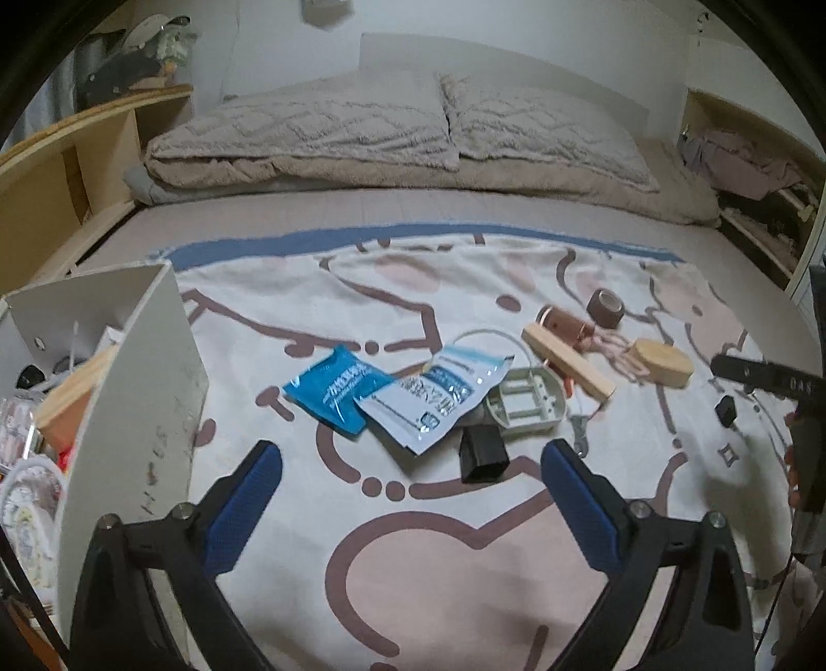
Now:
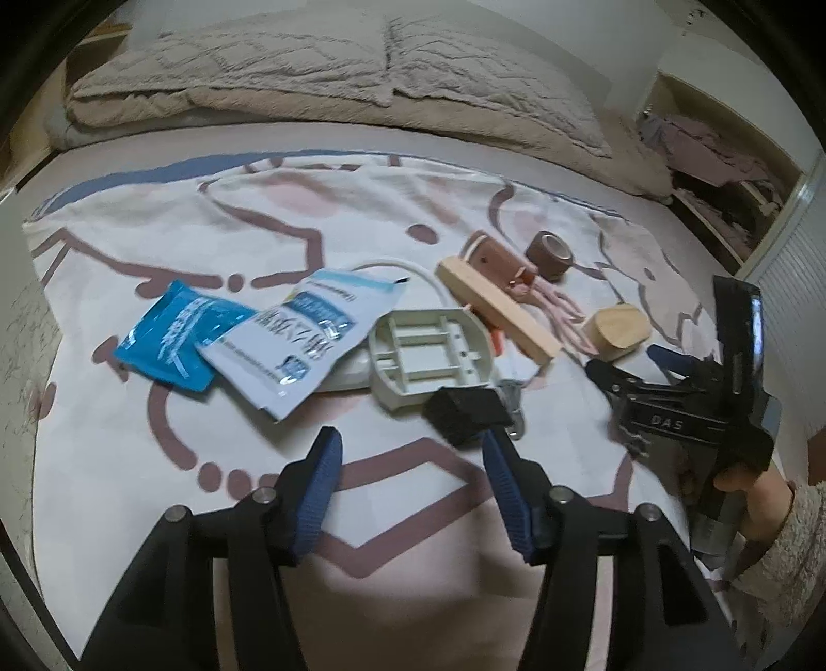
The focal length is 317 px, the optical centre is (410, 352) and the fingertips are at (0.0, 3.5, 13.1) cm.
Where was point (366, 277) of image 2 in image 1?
[480, 353]
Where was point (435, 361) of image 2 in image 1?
[526, 403]
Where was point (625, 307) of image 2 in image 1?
[670, 348]
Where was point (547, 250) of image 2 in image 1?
[603, 305]
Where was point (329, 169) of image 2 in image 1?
[429, 250]
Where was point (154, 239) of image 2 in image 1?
[291, 307]
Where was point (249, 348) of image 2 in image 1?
[396, 405]
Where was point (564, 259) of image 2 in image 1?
[617, 312]
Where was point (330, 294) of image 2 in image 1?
[456, 368]
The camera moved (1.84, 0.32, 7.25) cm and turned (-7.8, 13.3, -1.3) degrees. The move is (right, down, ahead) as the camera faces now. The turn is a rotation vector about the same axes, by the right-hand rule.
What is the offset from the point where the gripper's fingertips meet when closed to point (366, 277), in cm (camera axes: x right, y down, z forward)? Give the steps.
In image 1: (480, 353)
Lens distortion: too large to triangulate
Estimated depth ≈ 17.3 cm
Right of the camera = (x − centre x) × depth ÷ focal length = (366 − 410) × 17.3 ÷ 317 = -2.4 cm
Down from the camera = (y − centre y) × depth ÷ focal length = (277 − 352) × 17.3 ÷ 317 = -4.1 cm
From the fingertips = (right, down, depth) − fingertips = (-2.4, -4.1, 17.3) − (0.0, 3.5, 13.1) = (-2.4, -7.6, 4.2) cm
Would closing now pinch that exact spot? no
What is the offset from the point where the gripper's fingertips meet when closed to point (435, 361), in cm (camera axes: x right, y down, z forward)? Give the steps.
In image 1: (526, 403)
Lens distortion: too large to triangulate
Estimated depth ≈ 15.8 cm
Right of the camera = (x − centre x) × depth ÷ focal length = (435 − 410) × 15.8 ÷ 317 = 1.2 cm
Down from the camera = (y − centre y) × depth ÷ focal length = (361 − 352) × 15.8 ÷ 317 = 0.4 cm
From the fingertips = (right, down, depth) − fingertips = (1.2, 0.4, 15.8) − (0.0, 3.5, 13.1) = (1.2, -3.1, 2.7) cm
Would closing now pinch that exact spot? no
